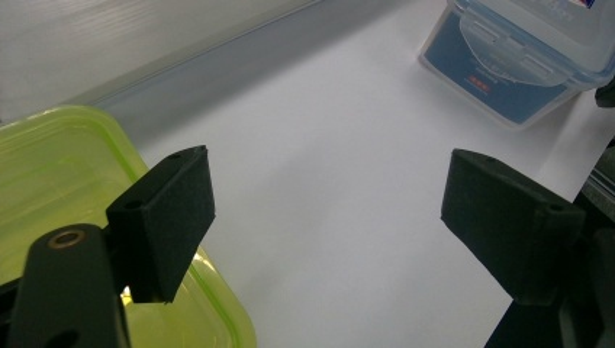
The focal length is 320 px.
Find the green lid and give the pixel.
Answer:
(58, 170)

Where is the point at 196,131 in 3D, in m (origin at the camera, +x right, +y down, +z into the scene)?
(-0.073, -0.028, 0.209)

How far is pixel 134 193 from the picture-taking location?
75 millimetres

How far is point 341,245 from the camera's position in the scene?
0.191 metres

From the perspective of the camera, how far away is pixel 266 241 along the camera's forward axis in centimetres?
18.3

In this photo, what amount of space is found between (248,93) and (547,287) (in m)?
0.206

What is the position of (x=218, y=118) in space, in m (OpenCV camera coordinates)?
(-0.060, -0.038, 0.216)

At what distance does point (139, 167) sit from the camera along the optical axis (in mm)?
143

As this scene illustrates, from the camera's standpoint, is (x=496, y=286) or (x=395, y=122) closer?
(x=496, y=286)

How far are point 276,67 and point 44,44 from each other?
0.153m

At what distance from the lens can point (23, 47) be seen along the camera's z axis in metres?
0.198

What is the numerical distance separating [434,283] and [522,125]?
16.7cm

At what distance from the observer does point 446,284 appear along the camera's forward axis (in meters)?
0.191

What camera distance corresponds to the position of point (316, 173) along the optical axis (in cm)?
21.1

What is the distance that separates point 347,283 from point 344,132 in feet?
0.349

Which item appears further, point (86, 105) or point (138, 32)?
point (138, 32)

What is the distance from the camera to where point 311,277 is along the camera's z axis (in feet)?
0.585
